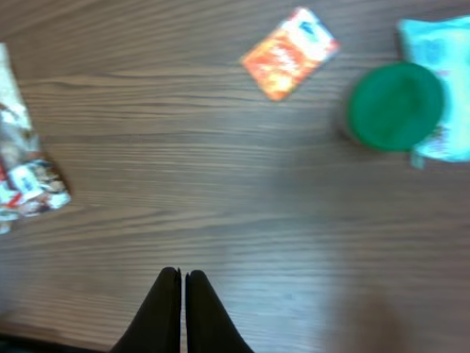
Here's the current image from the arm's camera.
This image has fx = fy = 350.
Straight-line distance, the pale blue packet at 468,82 to the jar at 396,104: 8.9cm.
The true width of the small orange packet at 291,52 is 5.3cm.
Between the jar and the small orange packet at 291,52, the greater distance from the camera belongs to the small orange packet.
The camera is separated from the pale blue packet at 468,82 by 28.0cm.
